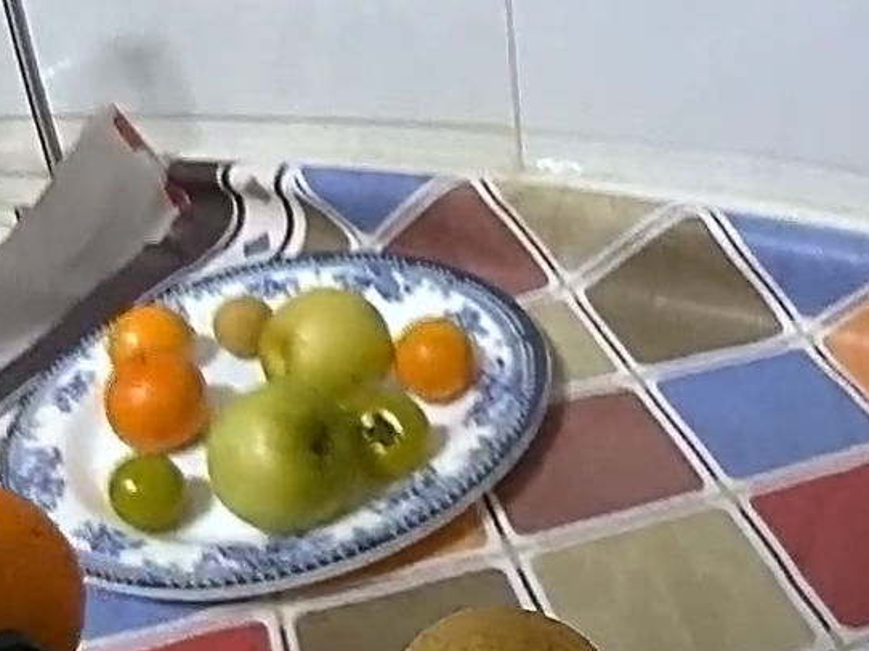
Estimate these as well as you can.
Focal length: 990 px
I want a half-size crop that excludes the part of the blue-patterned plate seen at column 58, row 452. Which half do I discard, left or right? Left.
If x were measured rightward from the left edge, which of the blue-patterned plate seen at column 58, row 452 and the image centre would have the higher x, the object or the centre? The centre.
